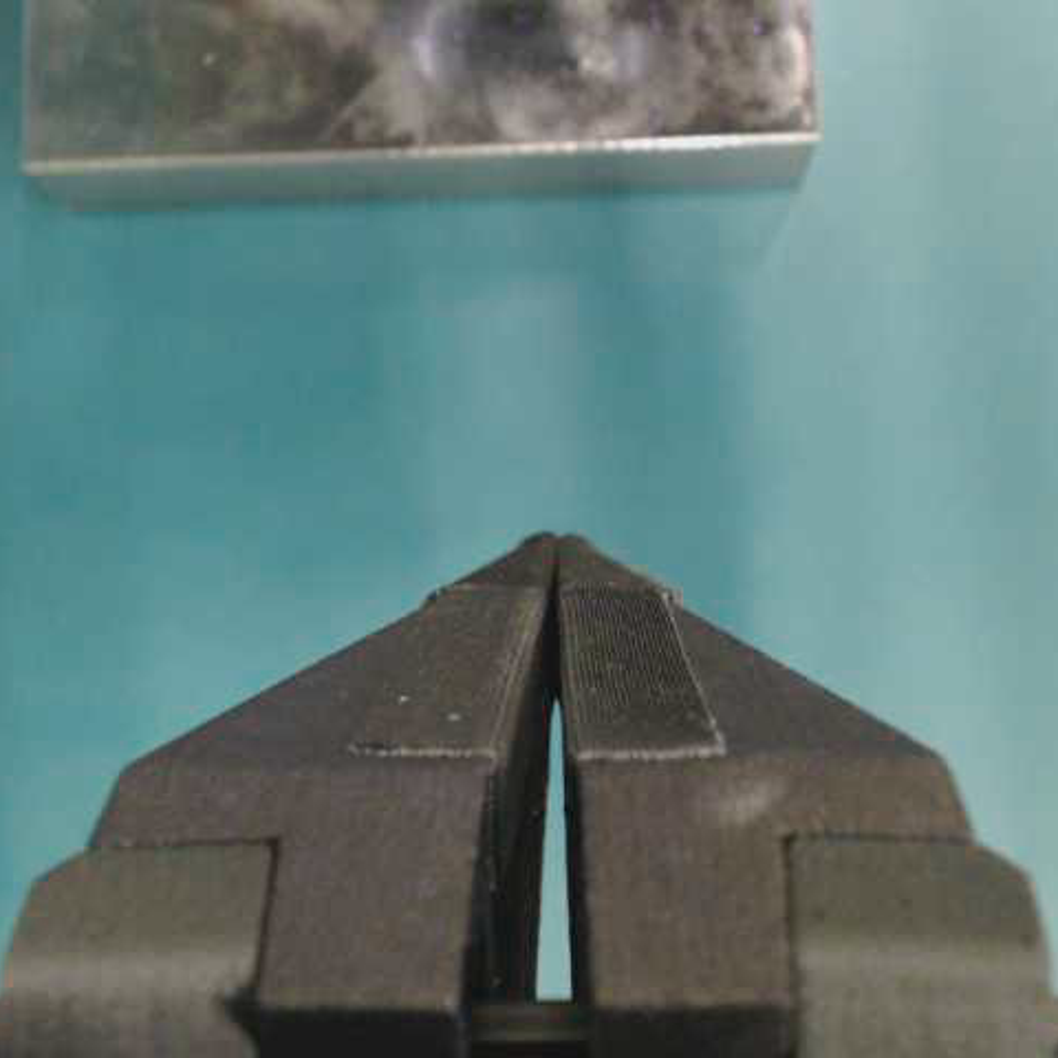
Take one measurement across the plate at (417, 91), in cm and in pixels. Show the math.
True span: about 14.8 cm
Edges: (23, 101), (818, 101)
Apparent span = 818 - 23 = 795 px
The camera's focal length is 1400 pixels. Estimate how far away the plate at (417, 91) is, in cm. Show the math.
Distance = focal length * true span / apparent span = 1400 * 14.8 / 795 = 26.1 cm
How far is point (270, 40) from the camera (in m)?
0.260
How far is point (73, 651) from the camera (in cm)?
27.0
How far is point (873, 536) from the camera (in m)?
0.270
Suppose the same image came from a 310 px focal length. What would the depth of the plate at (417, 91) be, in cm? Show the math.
Distance = focal length * true span / apparent span = 310 * 14.8 / 795 = 5.8 cm
